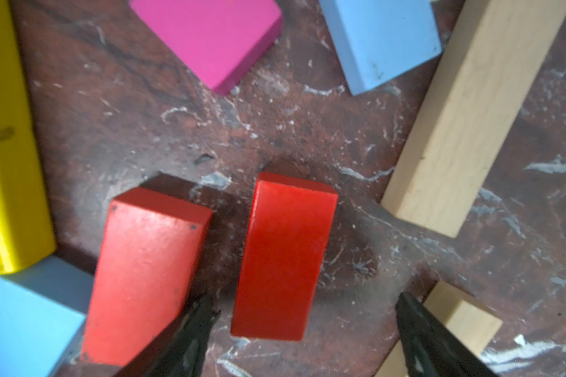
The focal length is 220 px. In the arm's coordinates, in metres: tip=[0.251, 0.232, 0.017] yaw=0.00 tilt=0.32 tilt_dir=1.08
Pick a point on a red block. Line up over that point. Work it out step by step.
Red block: at (286, 254)
Going straight down, the gripper lands at: (304, 303)
Gap right in the picture ≈ -0.008 m
Gap up in the picture ≈ 0.027 m
Picture right, in the arm's axes = (cos(yaw), sin(yaw)) = (cos(0.00), sin(0.00)) = (1.000, 0.000)
Picture up, in the arm's axes = (-sin(yaw), cos(yaw)) = (0.000, 1.000)
Move = gap right × picture right + gap up × picture up = -0.008 × (1.000, 0.000) + 0.027 × (0.000, 1.000) = (-0.008, 0.027) m
Goal = tip + move = (0.251, 0.232) + (-0.008, 0.027) = (0.243, 0.259) m
Length of the move = √((-0.008)² + 0.027²) = 0.028 m
Lined up before moving (within 0.02 m)? 0.028 ≥ 0.02, so no
